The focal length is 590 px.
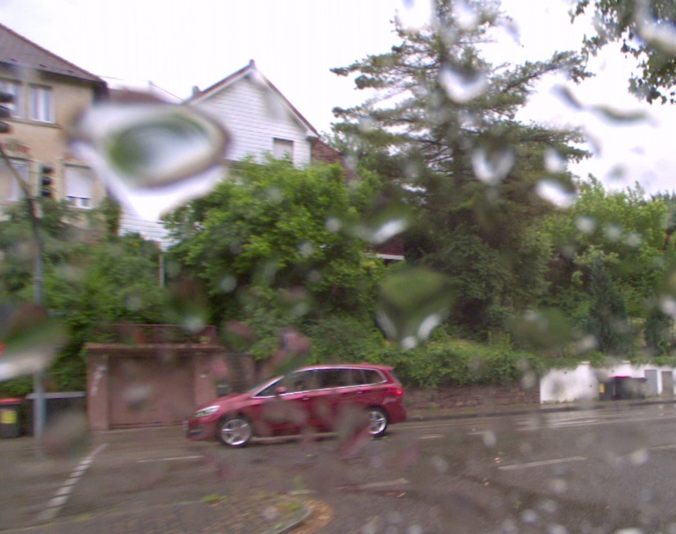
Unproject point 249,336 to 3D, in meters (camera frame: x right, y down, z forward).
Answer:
(-2.81, 2.40, 21.18)

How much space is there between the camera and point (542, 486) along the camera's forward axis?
6.48m

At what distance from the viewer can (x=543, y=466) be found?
7669 mm

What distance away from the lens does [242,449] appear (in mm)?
11503

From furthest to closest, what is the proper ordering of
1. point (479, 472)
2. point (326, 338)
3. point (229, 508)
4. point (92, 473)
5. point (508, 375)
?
1. point (508, 375)
2. point (326, 338)
3. point (92, 473)
4. point (479, 472)
5. point (229, 508)

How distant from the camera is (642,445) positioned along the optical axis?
8.95 m

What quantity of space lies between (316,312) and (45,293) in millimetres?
8570

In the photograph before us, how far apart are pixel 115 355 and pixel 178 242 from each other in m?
6.15

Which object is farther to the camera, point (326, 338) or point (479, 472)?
point (326, 338)

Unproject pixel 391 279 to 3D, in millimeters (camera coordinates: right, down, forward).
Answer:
(2415, 518, 25556)

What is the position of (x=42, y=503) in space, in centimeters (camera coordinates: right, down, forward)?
(-330, 272, 736)

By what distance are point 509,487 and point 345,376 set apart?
21.0 feet

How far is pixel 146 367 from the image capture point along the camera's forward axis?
1918 centimetres

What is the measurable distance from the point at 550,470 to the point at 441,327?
18897mm

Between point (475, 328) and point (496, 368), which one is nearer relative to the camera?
point (496, 368)

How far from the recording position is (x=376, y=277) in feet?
78.9

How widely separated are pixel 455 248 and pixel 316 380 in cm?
1661

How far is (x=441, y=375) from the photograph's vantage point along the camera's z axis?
69.2 feet

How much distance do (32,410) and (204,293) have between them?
27.5 ft

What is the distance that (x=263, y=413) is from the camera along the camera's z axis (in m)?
11.9

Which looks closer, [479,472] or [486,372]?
[479,472]

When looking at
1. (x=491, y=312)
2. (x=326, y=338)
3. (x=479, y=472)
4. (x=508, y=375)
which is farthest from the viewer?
(x=491, y=312)

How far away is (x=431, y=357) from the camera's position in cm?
2118
